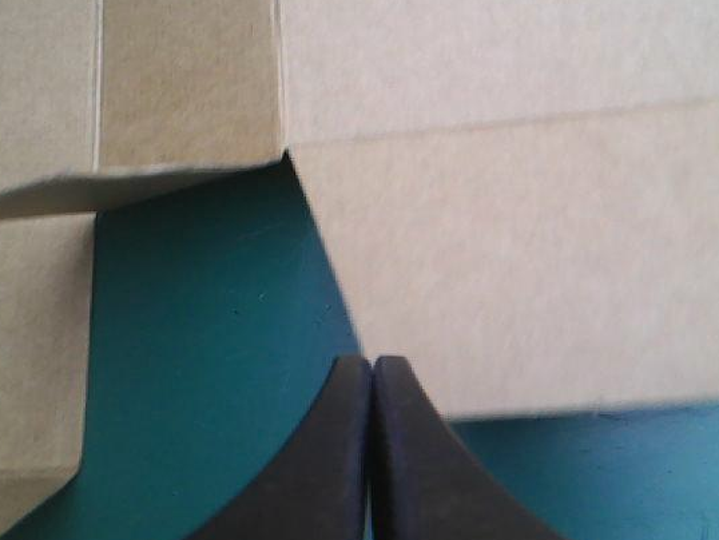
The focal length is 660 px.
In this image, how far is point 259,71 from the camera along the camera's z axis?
26.6cm

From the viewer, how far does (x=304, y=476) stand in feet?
0.266

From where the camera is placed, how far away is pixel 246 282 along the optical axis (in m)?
0.263

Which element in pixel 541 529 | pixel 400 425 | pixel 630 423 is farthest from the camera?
pixel 630 423

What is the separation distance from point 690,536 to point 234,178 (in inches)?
8.08

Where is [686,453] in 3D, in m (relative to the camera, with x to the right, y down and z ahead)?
(0.104, 0.058, 0.215)

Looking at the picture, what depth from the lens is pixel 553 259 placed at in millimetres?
215

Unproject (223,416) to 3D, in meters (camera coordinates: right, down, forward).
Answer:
(-0.051, 0.055, 0.254)

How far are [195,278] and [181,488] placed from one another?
0.079 meters

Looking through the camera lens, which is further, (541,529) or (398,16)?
(398,16)

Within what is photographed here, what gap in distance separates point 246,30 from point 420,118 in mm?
89

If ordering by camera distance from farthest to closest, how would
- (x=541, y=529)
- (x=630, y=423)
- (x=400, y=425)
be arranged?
(x=630, y=423) > (x=400, y=425) > (x=541, y=529)

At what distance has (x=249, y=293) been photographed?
26.1cm

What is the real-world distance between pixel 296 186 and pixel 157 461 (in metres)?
0.118

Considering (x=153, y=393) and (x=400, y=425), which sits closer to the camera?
(x=400, y=425)

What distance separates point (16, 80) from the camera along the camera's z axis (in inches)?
11.92

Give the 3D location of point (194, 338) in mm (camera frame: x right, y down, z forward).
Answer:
(-65, 27, 263)

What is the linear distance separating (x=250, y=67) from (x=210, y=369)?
12.3 centimetres

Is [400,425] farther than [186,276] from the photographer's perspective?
No

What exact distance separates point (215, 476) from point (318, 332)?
0.065m

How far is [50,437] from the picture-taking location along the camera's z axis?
0.876 ft

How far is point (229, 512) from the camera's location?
7.3cm

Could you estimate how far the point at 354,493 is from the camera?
3.08 inches
